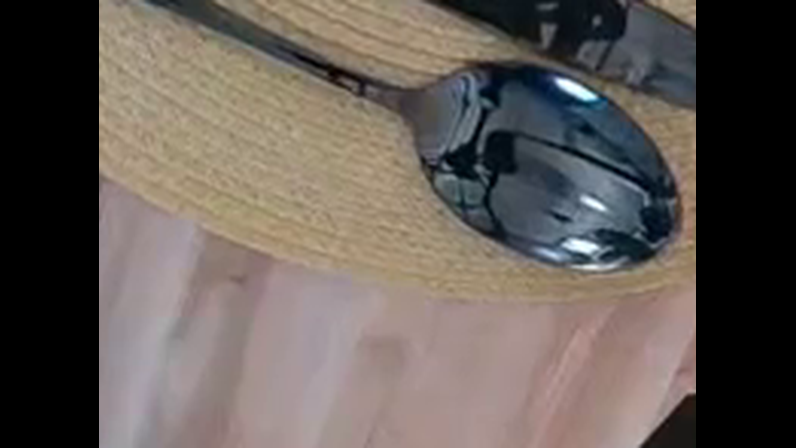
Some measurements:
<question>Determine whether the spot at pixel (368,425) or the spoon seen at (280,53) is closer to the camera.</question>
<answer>the spoon seen at (280,53)</answer>
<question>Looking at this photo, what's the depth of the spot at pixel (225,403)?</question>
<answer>28.3 centimeters</answer>
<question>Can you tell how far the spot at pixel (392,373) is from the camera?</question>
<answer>27.6 centimeters</answer>
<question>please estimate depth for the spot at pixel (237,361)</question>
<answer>27.7 centimeters</answer>
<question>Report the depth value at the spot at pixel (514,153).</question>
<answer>24.2 centimeters</answer>
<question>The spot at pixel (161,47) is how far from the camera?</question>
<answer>24.9 centimeters</answer>
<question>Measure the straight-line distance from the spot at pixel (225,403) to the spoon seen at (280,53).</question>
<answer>9.8 centimeters</answer>
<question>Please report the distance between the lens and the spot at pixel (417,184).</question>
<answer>25.5 centimeters</answer>
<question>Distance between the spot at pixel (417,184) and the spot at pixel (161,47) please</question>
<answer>6.5 centimeters</answer>
